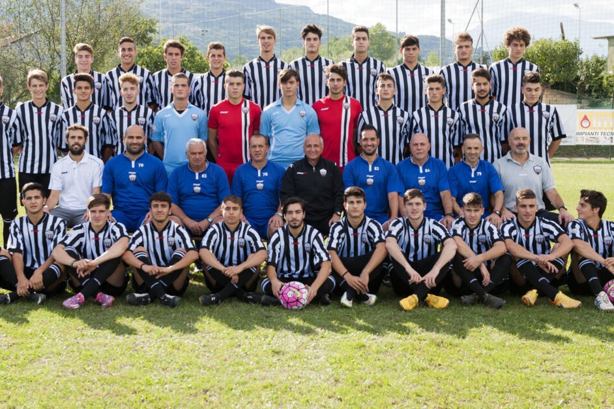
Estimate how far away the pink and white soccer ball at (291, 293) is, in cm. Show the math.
Edges: (279, 295), (308, 295)
Real span ≈ 22.4 cm
Apparent span = 308 - 279 = 29 px
Focal length ≈ 650 px
Distance from the camera = focal length · real span / apparent span = 650 · 22.4 / 29 = 502.1 cm
